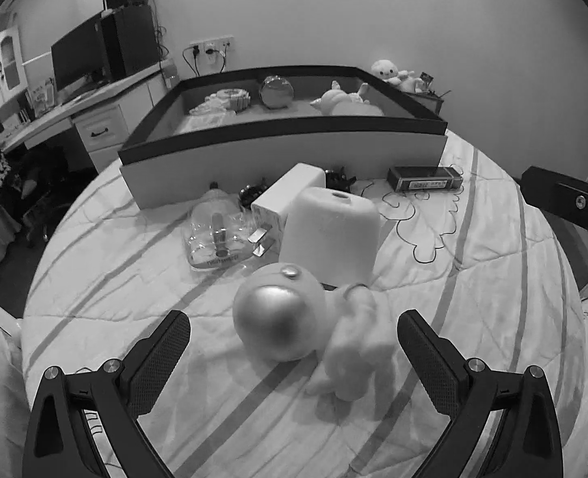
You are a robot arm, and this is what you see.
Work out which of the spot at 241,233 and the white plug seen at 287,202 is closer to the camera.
the white plug seen at 287,202
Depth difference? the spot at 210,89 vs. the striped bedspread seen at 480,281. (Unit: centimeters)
approximately 17.7 centimetres
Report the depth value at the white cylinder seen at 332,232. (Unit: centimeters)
approximately 11.9 centimetres
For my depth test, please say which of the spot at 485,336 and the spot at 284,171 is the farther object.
the spot at 284,171
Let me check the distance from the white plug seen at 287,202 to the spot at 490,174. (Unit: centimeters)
approximately 26.5 centimetres
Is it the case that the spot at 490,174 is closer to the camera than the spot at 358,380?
no
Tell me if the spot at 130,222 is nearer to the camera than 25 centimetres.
yes
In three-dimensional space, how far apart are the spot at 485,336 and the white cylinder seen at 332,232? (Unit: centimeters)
approximately 11.8 centimetres
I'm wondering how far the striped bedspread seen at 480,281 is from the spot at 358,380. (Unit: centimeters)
approximately 11.9 centimetres
